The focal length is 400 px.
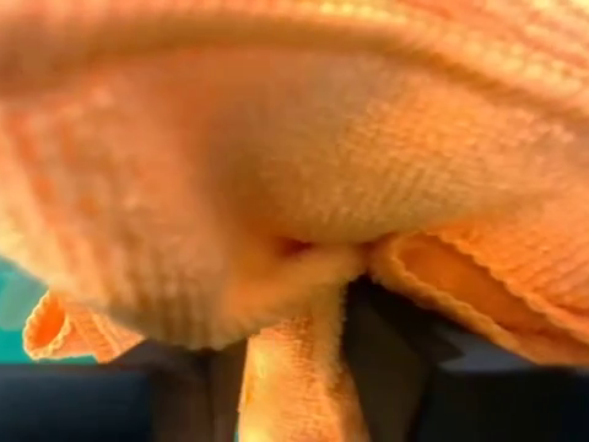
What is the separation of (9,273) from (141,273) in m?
0.135

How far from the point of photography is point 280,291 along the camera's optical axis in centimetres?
7.4

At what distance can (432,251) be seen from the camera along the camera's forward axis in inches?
3.12

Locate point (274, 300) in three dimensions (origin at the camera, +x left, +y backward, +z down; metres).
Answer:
(0.004, -0.074, 0.015)

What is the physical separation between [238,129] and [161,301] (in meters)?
0.032

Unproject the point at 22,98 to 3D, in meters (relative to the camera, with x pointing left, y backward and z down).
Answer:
(0.041, -0.056, -0.019)

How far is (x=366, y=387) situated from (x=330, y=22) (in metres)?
0.073

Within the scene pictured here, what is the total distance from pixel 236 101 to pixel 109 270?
3.5 centimetres

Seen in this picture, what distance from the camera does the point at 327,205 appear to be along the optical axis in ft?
0.238

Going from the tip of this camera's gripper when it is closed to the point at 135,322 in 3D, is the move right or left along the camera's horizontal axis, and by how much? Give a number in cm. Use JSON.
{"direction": "left", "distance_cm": 2.6}

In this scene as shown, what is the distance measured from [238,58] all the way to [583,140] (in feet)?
0.200

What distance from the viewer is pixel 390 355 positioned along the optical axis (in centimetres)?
7.6

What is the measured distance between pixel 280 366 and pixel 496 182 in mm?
61

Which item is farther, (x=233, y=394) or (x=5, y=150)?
(x=233, y=394)

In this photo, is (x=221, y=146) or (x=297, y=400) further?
(x=297, y=400)

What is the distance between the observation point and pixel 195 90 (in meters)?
0.065

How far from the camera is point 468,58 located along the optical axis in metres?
0.068

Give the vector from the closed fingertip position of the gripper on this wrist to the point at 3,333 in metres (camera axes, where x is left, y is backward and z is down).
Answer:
(0.120, -0.043, 0.028)

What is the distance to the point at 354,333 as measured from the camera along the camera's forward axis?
3.64 inches

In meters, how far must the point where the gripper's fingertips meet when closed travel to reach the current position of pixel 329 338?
0.021

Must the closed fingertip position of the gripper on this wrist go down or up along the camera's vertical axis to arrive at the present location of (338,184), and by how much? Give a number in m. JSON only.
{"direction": "up", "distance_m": 0.025}

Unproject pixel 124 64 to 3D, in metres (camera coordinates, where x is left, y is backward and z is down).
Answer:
(0.027, -0.060, -0.025)

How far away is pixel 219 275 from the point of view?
0.225ft

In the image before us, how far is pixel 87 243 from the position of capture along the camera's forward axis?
0.202ft

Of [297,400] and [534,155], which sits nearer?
[534,155]
